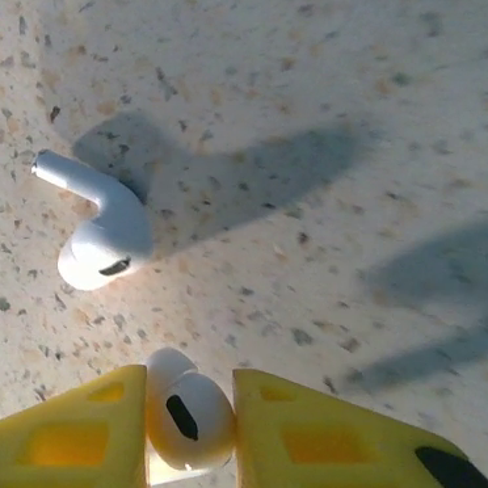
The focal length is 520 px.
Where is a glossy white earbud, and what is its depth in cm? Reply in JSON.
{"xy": [190, 419], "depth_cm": 8.2}
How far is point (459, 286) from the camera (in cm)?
9.8
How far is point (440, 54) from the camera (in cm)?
9.3
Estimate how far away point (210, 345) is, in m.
0.113
